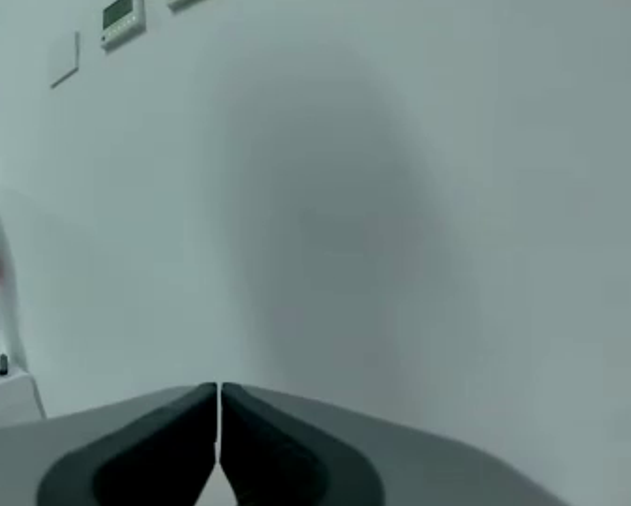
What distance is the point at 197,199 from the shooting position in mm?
327

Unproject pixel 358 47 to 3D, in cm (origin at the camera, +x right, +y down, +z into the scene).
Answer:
(6.2, -22.9, 29.4)

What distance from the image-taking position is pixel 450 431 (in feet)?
1.040

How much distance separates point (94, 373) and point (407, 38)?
2.223 feet

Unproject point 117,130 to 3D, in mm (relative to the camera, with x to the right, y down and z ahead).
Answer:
(-285, -191, 332)

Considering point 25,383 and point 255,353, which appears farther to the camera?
point 25,383

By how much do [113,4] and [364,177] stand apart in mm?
514

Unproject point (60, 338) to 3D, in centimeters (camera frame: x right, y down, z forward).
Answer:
(-46.6, 17.2, 38.0)

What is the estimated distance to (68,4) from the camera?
1.047ft

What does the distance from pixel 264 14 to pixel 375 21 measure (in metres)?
0.137

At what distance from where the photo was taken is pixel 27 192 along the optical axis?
36.4cm

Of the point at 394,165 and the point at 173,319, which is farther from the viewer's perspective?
the point at 173,319

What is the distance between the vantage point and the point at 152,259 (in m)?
0.341

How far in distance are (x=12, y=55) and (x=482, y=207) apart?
0.995 meters

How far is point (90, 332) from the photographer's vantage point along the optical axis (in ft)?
1.204

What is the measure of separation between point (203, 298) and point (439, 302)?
0.273 meters

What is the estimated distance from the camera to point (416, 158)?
11.81 inches

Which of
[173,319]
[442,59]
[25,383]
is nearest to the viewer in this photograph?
[442,59]

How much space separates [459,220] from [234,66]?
0.313m

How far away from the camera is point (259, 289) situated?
32.8 centimetres

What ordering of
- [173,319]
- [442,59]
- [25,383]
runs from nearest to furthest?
1. [442,59]
2. [173,319]
3. [25,383]

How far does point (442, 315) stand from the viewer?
310 millimetres
